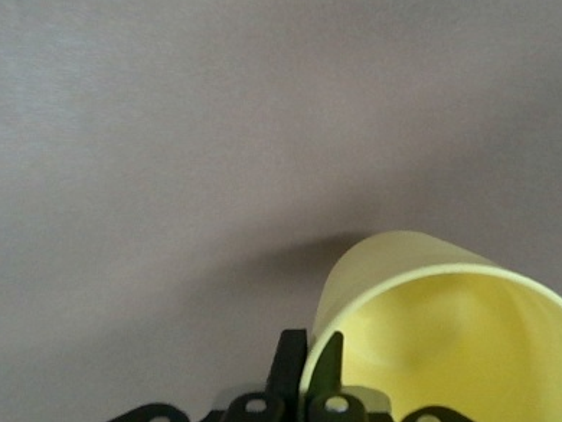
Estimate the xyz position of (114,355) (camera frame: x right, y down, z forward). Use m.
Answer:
(-0.065, 0.057, 0.235)

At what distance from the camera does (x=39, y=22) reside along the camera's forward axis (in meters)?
0.198

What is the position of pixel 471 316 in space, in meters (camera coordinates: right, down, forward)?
(0.074, 0.041, 0.213)

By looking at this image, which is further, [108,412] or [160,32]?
[108,412]

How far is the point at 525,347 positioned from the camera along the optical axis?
0.180 m

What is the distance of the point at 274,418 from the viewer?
4.63 inches

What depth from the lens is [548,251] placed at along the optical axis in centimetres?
22.9

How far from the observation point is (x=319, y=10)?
199 mm

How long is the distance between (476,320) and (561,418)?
55 millimetres

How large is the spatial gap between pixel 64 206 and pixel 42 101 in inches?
1.54

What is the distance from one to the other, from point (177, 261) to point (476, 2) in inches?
5.97

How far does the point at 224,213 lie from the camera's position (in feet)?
0.721

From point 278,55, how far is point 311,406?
128 millimetres

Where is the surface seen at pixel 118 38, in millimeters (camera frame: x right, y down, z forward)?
(-57, -61, 200)

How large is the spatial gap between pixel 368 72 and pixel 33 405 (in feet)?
0.614

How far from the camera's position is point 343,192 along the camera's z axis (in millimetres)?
219

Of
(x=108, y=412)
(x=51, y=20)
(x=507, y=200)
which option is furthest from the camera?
(x=108, y=412)

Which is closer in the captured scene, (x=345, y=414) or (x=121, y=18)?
(x=345, y=414)

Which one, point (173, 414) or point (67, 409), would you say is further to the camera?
point (67, 409)

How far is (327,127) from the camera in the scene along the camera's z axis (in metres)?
0.211

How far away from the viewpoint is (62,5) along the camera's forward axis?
0.196m

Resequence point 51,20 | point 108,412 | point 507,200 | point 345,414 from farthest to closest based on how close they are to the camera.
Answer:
point 108,412, point 507,200, point 51,20, point 345,414
